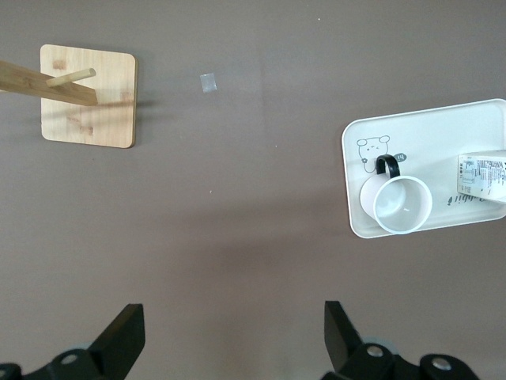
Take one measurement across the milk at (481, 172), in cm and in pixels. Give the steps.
Real span ≈ 7.8 cm
Edges: (481, 152), (481, 199)
Span in pixels = 199 - 152 = 47 px
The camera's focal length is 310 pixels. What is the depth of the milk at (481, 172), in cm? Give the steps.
Depth = focal length * real span / span in pixels = 310 * 7.8 / 47 = 51.4 cm
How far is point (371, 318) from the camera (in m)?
0.61
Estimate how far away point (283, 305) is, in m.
0.60
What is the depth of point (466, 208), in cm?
57.0
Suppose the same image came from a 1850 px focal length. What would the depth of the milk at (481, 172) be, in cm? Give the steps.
Depth = focal length * real span / span in pixels = 1850 * 7.8 / 47 = 307.0 cm
